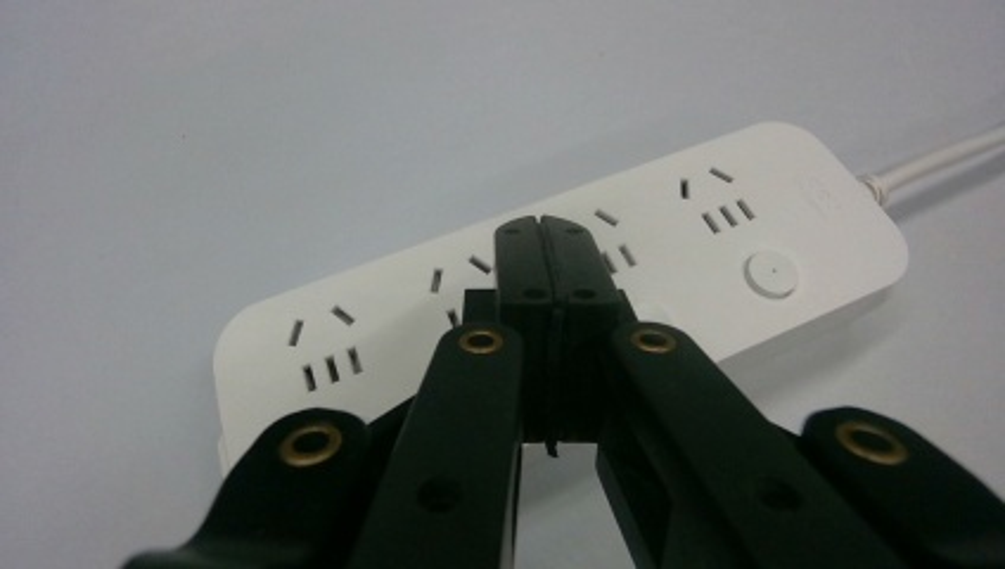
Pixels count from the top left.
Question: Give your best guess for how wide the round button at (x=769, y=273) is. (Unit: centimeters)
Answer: The round button at (x=769, y=273): about 1.5 cm.

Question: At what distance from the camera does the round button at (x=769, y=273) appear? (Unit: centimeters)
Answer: Around 15.0 cm.

